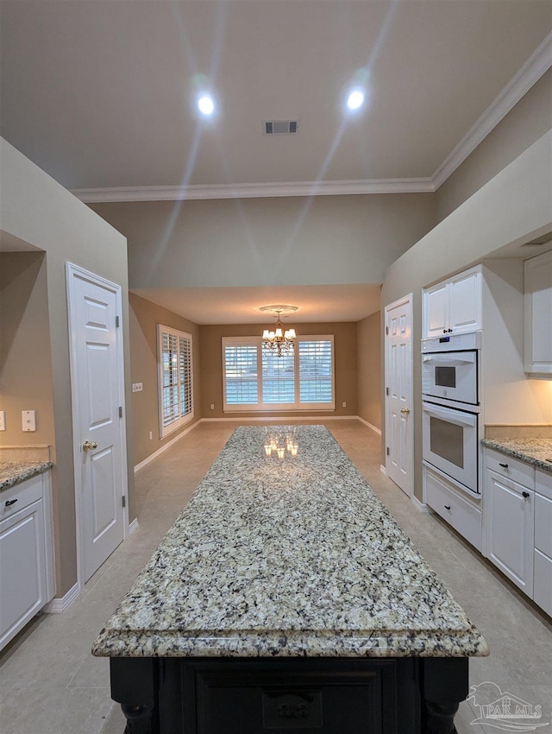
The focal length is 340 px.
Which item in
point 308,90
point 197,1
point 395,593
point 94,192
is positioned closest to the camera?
point 395,593

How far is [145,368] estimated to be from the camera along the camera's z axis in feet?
16.7

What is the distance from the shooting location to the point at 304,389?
28.1 ft

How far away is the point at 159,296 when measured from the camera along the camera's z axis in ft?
15.8

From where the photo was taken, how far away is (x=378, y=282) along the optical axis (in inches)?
171

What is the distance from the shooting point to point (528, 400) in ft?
8.08

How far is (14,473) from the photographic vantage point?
1833 millimetres

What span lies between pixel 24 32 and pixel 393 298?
3.74 meters

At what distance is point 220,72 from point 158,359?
3987 mm

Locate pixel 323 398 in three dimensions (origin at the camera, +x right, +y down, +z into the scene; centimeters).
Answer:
(118, 79, 854)

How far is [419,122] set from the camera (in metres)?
3.04

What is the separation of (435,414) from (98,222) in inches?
128

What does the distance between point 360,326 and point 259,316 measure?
8.36 ft

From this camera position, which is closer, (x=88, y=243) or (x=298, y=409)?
(x=88, y=243)

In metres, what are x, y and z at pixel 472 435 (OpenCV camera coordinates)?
(1.46, 0.51, 2.52)

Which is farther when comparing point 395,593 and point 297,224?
point 297,224

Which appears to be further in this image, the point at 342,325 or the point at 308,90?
the point at 342,325

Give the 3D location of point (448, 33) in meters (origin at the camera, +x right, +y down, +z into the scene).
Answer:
(1.11, -2.15, 2.19)

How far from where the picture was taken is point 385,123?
3051 millimetres

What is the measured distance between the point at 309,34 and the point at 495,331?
2.34 meters

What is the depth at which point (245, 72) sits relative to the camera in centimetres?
247

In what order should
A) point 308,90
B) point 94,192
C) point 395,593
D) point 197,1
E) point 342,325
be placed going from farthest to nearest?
1. point 342,325
2. point 94,192
3. point 308,90
4. point 197,1
5. point 395,593

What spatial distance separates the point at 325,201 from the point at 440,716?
178 inches
